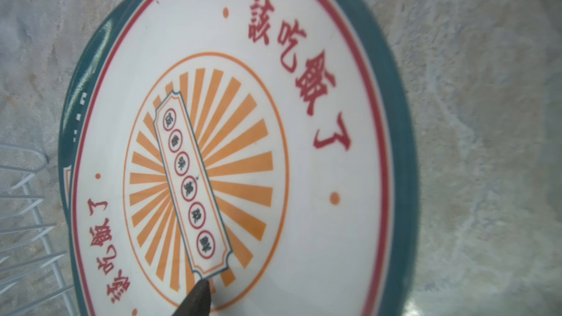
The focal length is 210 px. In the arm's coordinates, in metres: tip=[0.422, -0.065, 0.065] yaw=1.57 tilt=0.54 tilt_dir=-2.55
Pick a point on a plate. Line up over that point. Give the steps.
Plate: at (238, 163)
Where the gripper would land: (259, 292)
Gap right in the picture ≈ -0.012 m
Gap up in the picture ≈ 0.053 m
Picture right, in the arm's axes = (cos(yaw), sin(yaw)) = (cos(1.57), sin(1.57)) = (0.001, 1.000)
Picture up, in the arm's axes = (-sin(yaw), cos(yaw)) = (-1.000, 0.001)
Move = gap right × picture right + gap up × picture up = -0.012 × (0.001, 1.000) + 0.053 × (-1.000, 0.001) = (-0.053, -0.012) m
Goal = tip + move = (0.422, -0.065) + (-0.053, -0.012) = (0.369, -0.077) m
Length of the move = √((-0.053)² + (-0.012)²) = 0.054 m
Already lined up (within 0.02 m)? 0.054 ≥ 0.02, so no
